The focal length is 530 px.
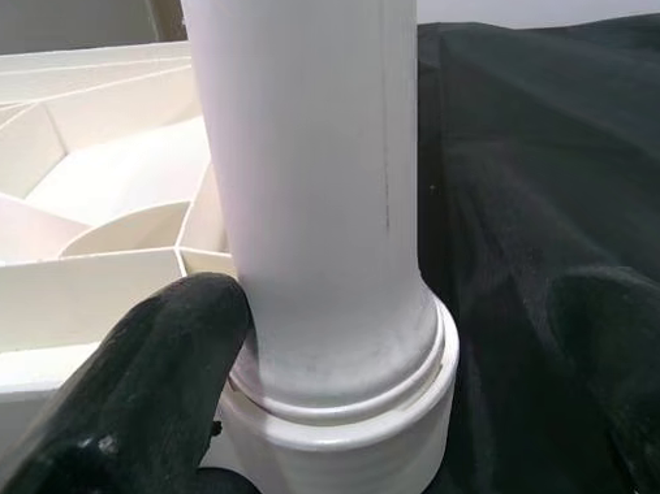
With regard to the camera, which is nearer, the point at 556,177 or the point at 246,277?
the point at 246,277

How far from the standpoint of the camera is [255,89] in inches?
3.04

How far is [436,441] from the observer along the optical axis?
0.116 metres

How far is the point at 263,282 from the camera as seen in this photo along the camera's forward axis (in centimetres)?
9.6

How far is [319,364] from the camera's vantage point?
9.9cm

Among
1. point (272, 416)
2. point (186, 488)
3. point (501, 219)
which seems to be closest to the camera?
point (186, 488)

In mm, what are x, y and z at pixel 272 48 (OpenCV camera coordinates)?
(-8, -28, 74)

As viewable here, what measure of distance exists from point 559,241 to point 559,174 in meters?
0.069

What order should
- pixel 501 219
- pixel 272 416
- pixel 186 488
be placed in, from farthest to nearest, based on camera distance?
1. pixel 501 219
2. pixel 272 416
3. pixel 186 488

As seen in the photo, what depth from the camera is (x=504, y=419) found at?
13.8cm

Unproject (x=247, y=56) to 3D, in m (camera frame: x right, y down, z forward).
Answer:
(-0.012, -0.027, 0.075)

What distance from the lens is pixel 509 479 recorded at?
0.406 feet

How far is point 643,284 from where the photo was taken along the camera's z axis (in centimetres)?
8.0

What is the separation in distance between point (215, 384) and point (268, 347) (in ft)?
0.061

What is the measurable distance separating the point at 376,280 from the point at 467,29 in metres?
0.459

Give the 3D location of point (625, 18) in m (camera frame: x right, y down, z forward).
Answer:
(0.255, -0.197, 0.436)

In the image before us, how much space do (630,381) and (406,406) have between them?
0.044 meters

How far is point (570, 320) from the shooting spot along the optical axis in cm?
9.1

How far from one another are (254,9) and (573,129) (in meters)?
0.300

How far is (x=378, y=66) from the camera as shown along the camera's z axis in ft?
0.256

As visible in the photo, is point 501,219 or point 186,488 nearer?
point 186,488

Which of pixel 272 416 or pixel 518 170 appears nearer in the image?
pixel 272 416
